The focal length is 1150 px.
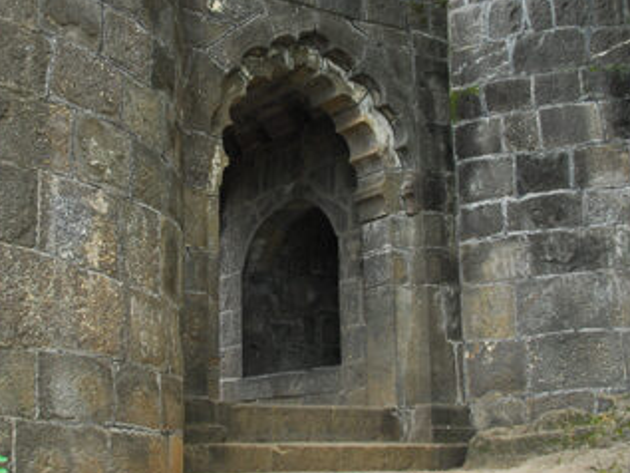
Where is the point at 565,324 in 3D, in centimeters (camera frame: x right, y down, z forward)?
(162, 57, 760)

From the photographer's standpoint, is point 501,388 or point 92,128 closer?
point 92,128

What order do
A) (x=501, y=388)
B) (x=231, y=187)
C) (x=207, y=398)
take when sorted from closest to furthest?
(x=207, y=398), (x=501, y=388), (x=231, y=187)

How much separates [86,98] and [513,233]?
3.75 metres

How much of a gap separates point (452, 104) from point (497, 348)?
182 cm

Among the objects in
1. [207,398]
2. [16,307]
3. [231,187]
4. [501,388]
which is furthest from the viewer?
[231,187]

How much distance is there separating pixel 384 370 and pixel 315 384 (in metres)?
1.67

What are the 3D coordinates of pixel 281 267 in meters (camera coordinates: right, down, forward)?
(-0.32, 0.29, 10.97)

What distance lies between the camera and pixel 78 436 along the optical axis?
462 centimetres

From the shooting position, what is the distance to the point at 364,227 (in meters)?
8.33

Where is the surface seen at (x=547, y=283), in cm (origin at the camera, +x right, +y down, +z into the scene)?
(153, 31, 771)

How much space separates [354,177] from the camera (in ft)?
31.2

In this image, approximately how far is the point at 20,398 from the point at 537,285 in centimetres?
421

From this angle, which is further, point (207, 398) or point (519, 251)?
point (519, 251)

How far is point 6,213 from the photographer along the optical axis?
15.0ft

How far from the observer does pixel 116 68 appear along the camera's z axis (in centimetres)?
527

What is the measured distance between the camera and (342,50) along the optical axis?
26.1 ft

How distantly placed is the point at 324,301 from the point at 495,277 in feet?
11.7

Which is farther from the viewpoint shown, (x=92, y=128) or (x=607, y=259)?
(x=607, y=259)

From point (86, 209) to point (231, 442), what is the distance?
7.58 feet

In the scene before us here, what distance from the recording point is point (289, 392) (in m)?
9.88

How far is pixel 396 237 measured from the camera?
807cm

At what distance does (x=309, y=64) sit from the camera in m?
7.90
